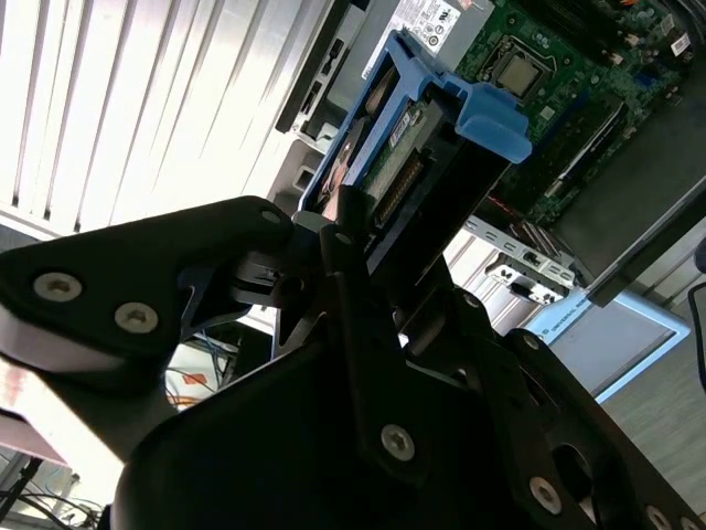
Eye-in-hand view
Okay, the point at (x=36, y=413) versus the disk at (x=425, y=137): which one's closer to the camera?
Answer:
It's the point at (x=36, y=413).
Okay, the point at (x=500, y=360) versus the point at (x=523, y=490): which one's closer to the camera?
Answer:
It's the point at (x=523, y=490).
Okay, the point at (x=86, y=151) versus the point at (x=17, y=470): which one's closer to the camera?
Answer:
It's the point at (x=86, y=151).
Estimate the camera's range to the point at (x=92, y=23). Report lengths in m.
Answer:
About 0.459 m.
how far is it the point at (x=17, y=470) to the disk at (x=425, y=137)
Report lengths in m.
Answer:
Approximately 1.357 m.
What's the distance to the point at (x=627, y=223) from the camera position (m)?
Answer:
The depth is 0.424 m.
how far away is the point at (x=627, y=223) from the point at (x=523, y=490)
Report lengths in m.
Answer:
~0.435 m
